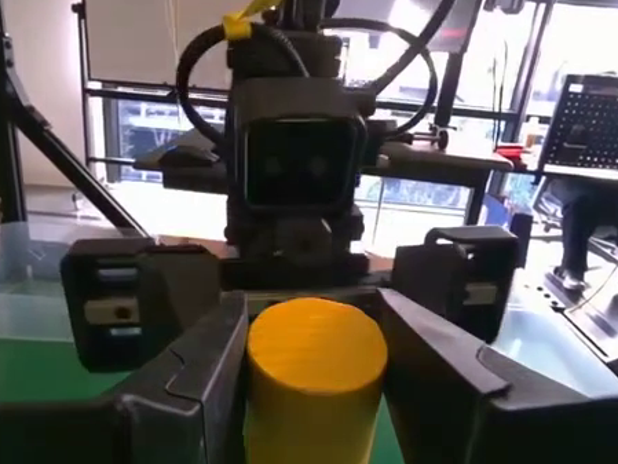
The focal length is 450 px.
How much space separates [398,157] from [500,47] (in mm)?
2897

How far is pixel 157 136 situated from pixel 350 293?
3.294m

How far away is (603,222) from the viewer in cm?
264.4

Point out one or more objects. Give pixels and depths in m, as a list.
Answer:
- yellow cylinder (315, 383): 0.084 m

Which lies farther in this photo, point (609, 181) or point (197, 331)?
point (609, 181)

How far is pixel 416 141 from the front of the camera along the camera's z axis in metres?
0.978

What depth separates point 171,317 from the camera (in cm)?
15.2

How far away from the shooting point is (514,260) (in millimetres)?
185

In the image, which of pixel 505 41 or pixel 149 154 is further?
pixel 505 41

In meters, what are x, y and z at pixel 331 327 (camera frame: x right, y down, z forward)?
(0.005, 0.021, 0.098)

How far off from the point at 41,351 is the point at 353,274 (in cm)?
38.9

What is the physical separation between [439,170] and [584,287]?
218.0 cm

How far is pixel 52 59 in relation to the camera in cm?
280.9

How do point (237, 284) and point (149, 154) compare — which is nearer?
point (237, 284)

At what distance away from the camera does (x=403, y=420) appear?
0.284 feet

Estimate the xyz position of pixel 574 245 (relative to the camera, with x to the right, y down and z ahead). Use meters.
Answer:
(1.532, 0.080, 2.710)

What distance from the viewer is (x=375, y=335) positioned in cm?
9.7

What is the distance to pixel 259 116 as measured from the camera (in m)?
0.167
